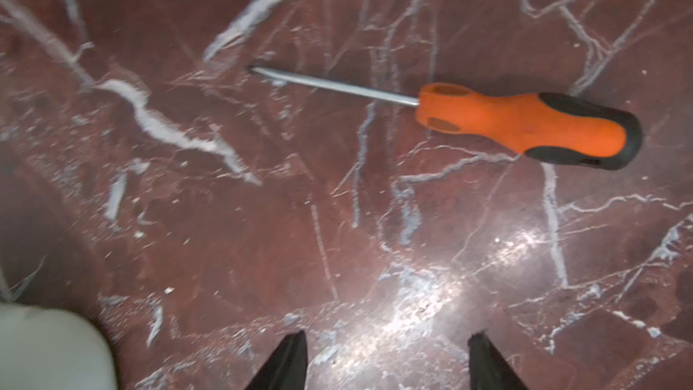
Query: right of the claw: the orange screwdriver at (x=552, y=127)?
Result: yes
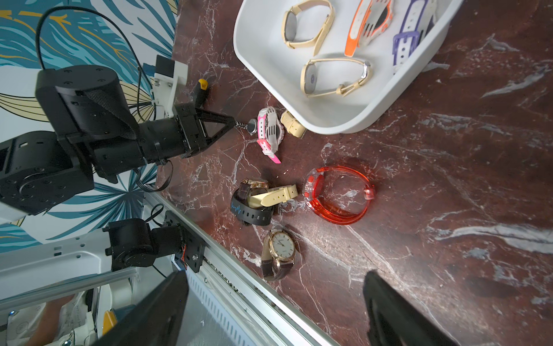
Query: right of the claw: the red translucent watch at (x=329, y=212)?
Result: yes
